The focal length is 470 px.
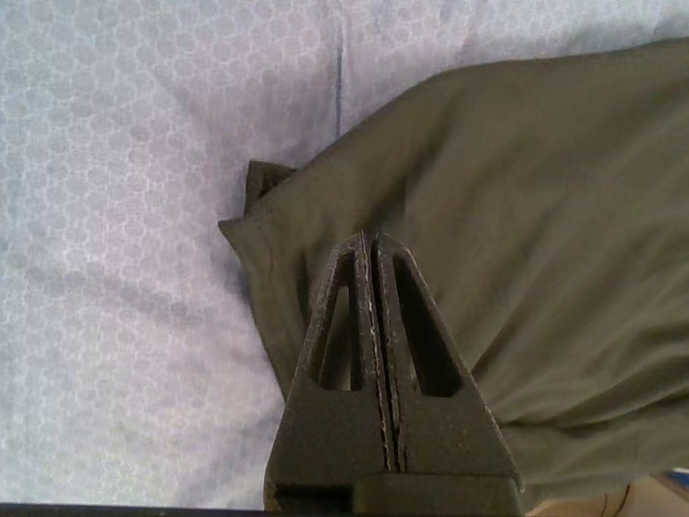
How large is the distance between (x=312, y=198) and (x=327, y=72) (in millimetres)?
52

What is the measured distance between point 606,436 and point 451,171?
0.209 meters

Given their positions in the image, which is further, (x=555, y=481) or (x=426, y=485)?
(x=555, y=481)

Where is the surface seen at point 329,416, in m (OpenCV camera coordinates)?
(-0.003, 0.027, 0.079)

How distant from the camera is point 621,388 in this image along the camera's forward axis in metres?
0.302

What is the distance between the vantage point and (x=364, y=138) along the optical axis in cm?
19.9

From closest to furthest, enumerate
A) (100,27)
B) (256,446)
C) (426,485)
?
1. (426,485)
2. (100,27)
3. (256,446)

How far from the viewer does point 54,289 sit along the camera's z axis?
0.569 ft

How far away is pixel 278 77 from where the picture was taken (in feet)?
0.615

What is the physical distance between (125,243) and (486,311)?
0.174 meters

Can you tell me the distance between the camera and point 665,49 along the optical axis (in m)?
0.248

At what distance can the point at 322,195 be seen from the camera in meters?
0.199

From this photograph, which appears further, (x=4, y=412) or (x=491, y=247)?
(x=491, y=247)

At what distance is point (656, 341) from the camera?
0.990 ft

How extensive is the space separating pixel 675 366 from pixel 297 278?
0.272 m

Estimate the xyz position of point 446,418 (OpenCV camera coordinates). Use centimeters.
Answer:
(1.7, 2.7, 7.9)

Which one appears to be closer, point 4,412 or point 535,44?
point 4,412

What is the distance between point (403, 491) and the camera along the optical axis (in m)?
0.066

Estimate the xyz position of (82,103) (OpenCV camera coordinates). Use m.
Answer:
(-0.094, -0.056, 0.165)

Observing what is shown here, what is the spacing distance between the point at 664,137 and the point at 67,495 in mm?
353

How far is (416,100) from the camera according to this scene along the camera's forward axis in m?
0.204

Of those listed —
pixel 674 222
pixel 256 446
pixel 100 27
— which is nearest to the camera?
pixel 100 27

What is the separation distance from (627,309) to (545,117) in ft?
0.425
